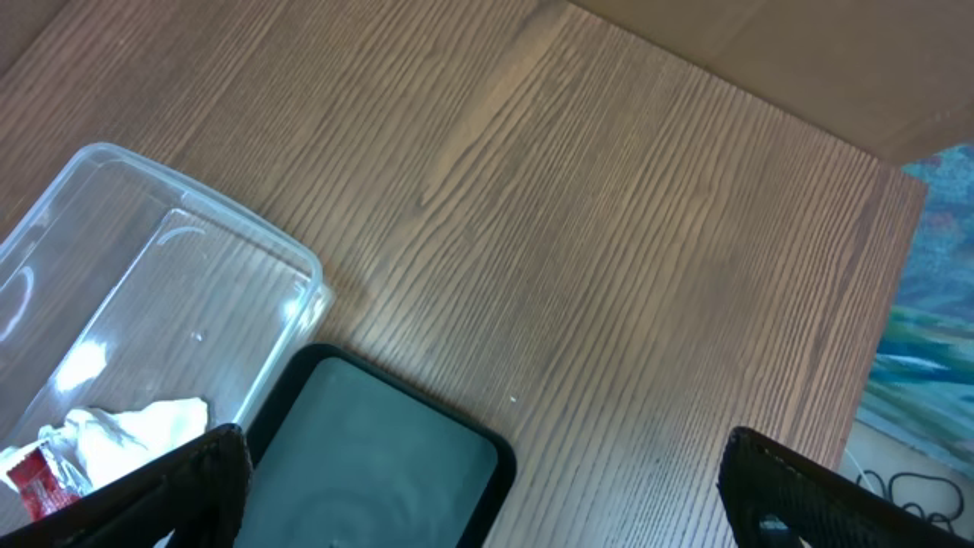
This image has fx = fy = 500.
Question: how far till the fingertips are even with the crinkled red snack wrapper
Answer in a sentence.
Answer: The along-axis distance from the fingertips to the crinkled red snack wrapper works out to 19.1 centimetres.

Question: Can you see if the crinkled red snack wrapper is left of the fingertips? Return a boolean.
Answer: true

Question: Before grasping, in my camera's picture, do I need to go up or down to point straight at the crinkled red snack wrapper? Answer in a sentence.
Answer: Seen from the hand camera, aiming at the crinkled red snack wrapper calls for a shift down.

